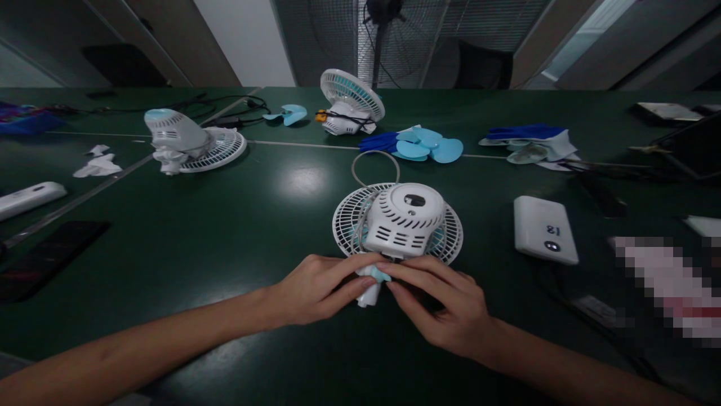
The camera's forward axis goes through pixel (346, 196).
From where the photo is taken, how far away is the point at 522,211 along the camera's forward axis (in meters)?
0.321

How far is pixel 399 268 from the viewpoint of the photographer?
0.183 metres

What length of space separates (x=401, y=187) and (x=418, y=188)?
0.020m

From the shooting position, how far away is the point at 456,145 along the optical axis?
18.08 inches

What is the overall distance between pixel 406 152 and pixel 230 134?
0.498 metres

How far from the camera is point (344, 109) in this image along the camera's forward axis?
492 millimetres

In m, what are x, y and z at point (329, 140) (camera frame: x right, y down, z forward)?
(-0.054, -0.235, 0.554)

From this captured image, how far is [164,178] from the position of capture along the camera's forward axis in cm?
46.1

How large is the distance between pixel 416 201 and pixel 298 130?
0.561 m

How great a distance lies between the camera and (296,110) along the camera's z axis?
0.651m

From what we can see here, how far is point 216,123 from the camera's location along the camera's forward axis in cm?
63.4

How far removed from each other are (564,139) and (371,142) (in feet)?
1.518

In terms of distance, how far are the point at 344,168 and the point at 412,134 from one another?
0.705 ft

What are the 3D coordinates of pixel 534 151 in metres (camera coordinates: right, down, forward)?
(0.468, -0.148, 0.433)

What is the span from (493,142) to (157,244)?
1.082 meters

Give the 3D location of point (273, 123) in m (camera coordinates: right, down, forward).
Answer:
(-0.264, -0.346, 0.630)

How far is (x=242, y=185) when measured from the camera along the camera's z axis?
0.533m

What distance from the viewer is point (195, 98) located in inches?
31.07
